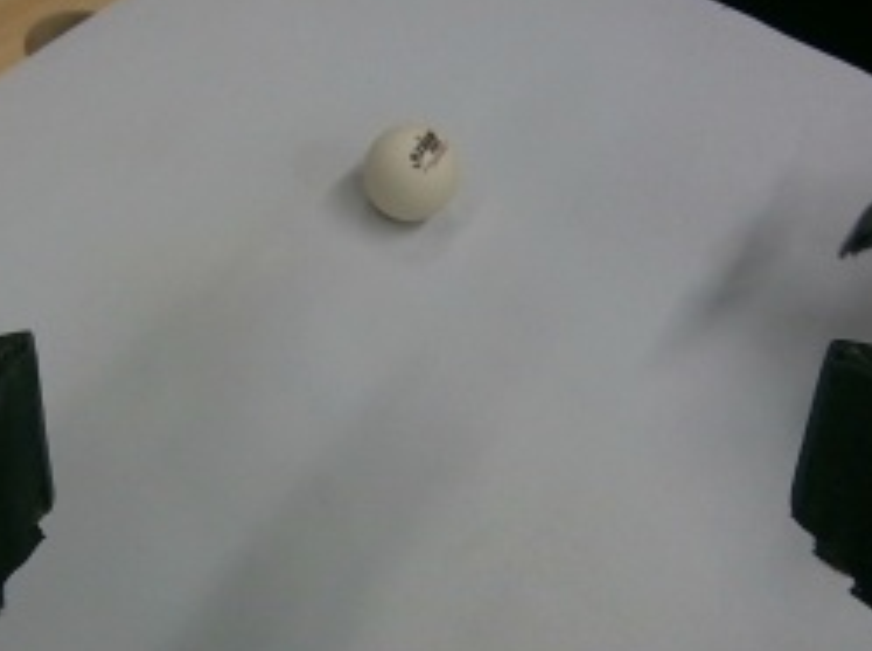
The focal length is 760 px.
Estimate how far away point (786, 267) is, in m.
0.342
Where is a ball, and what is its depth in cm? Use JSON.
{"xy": [411, 173], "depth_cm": 30.1}
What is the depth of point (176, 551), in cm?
25.1
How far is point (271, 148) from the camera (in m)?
0.345
